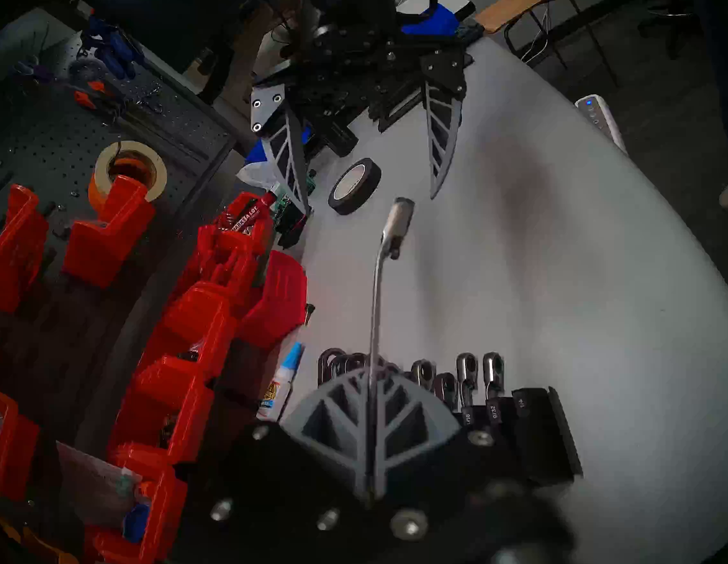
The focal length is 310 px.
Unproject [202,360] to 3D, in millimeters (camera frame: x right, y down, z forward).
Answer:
(-189, 91, 353)

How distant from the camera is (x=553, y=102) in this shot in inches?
12.84

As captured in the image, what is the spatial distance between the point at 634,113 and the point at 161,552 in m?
2.005

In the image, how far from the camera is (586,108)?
0.851m

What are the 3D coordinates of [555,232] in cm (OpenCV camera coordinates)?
(15.9, -4.2, 24.6)

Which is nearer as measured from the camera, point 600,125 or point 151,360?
point 151,360

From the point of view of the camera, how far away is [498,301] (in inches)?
9.93

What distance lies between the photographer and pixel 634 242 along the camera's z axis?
0.638ft

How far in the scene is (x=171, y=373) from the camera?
0.337 m

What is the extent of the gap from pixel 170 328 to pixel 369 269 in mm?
318

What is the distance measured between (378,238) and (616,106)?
5.464 ft

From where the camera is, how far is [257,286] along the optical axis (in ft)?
1.608

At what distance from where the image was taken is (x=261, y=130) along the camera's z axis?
197 millimetres

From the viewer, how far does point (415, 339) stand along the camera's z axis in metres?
0.296

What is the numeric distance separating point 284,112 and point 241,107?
1054 millimetres

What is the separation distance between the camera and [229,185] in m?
0.759

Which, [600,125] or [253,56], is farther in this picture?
[253,56]

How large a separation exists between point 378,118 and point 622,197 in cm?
60.5

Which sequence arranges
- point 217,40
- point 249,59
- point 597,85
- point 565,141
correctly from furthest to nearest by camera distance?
point 597,85 → point 249,59 → point 217,40 → point 565,141

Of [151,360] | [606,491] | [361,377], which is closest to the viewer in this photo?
[361,377]

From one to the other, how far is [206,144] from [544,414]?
870 mm

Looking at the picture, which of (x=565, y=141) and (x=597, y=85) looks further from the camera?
(x=597, y=85)

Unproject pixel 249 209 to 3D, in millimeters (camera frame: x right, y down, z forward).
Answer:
(-192, -122, 516)
